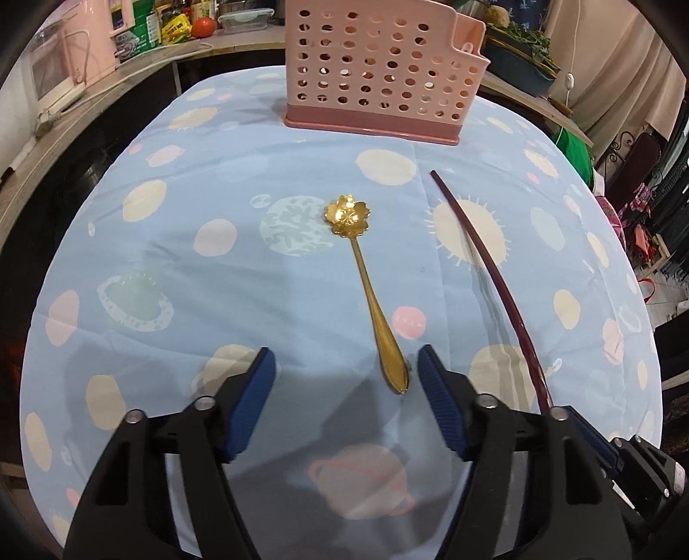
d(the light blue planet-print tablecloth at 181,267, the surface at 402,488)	17.2cm
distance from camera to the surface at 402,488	9.6cm
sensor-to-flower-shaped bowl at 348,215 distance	16.1cm
